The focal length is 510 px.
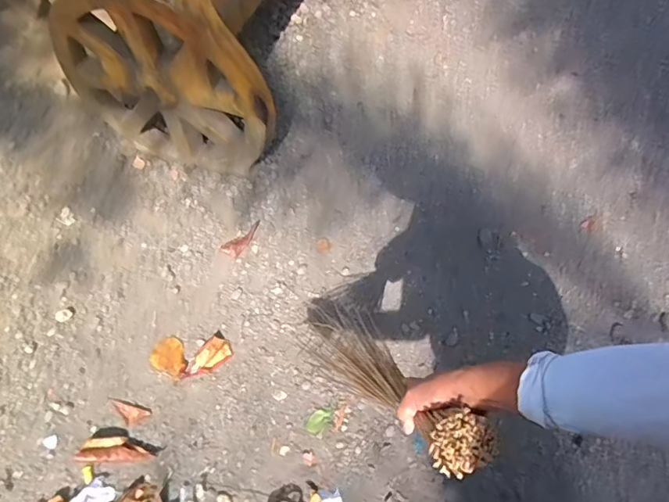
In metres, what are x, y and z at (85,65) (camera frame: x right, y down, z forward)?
(-0.696, -0.519, 1.433)

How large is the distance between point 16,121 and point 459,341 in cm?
167.8

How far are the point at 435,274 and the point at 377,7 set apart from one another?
1178mm

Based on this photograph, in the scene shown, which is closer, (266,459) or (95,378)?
(266,459)

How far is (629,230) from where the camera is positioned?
1485 mm

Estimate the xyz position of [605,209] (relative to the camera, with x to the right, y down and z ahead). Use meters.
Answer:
(0.804, -0.122, 1.523)

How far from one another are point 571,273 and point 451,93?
76.2 cm

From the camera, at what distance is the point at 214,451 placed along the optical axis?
1.241m

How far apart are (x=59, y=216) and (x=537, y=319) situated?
1.445m

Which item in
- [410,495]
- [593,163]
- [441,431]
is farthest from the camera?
[593,163]

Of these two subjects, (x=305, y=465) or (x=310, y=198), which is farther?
(x=310, y=198)

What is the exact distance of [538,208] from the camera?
5.077 ft

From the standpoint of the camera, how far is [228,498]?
46.57 inches

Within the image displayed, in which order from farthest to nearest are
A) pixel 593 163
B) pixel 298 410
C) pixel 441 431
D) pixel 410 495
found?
pixel 593 163, pixel 298 410, pixel 410 495, pixel 441 431

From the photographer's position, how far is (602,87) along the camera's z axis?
177.5 cm

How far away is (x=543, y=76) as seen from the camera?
5.968 feet

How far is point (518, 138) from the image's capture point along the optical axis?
5.644 feet

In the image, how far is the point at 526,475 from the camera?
1.163 metres

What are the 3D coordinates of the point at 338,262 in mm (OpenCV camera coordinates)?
(10, 33, 1502)

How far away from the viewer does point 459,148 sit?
1.691 metres

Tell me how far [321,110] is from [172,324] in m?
0.868

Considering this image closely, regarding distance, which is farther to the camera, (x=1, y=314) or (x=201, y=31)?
(x=1, y=314)

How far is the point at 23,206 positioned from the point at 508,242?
59.44 inches
